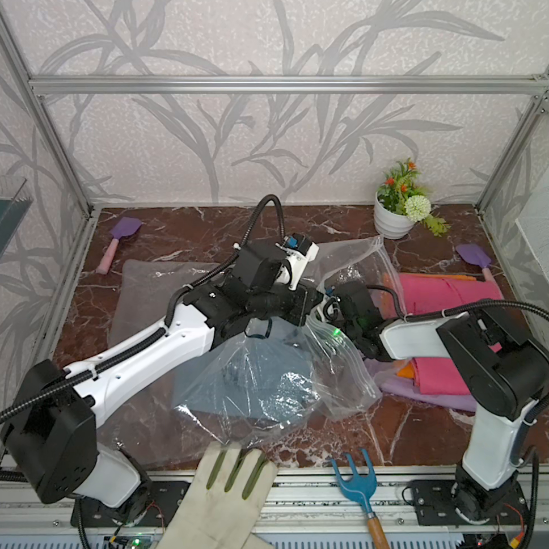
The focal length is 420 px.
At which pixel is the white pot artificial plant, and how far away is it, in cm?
(401, 200), 103.0 cm
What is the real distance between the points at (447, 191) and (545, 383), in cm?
82.4
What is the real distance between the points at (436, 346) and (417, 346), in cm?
5.0
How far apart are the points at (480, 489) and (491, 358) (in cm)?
27.2
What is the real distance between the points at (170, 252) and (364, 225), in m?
0.55
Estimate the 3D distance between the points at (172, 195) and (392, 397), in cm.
81.0
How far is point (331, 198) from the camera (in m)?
1.26
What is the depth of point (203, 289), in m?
0.60
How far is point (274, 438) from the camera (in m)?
0.83
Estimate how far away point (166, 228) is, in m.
1.19
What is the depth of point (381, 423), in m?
0.84
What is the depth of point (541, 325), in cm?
103.1
